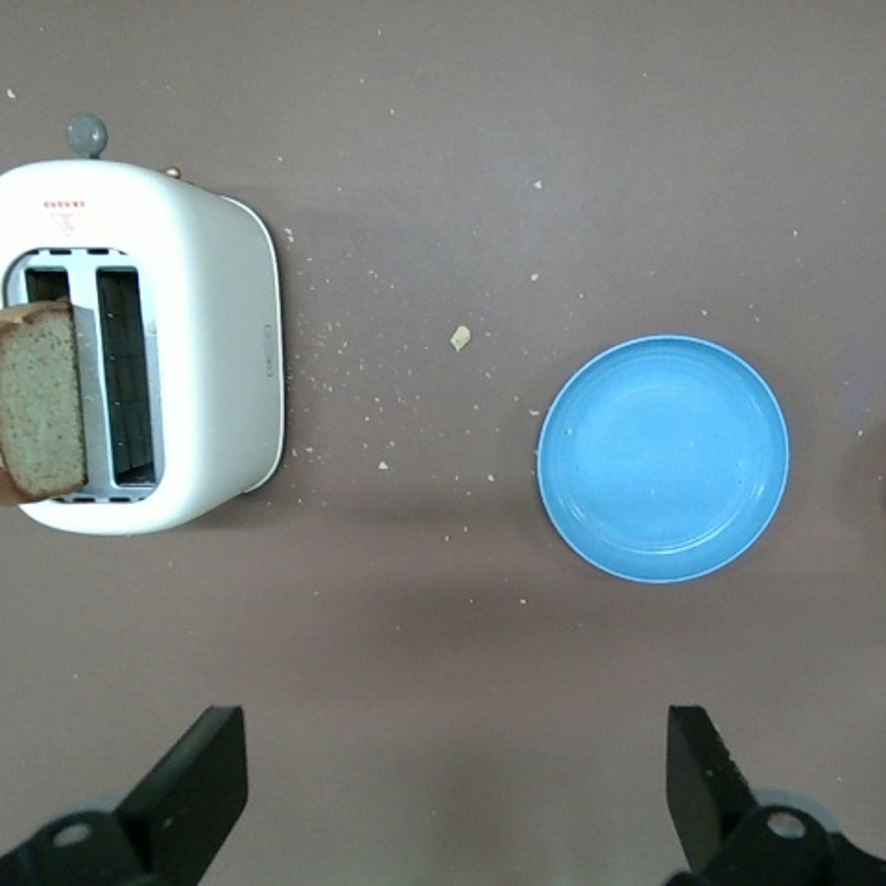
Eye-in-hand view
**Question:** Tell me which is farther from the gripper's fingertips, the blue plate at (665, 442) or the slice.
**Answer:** the blue plate

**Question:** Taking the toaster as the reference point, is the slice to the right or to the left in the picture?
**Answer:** left

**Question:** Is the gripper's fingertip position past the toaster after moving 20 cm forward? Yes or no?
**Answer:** no

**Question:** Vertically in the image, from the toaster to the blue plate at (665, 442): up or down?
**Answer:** down

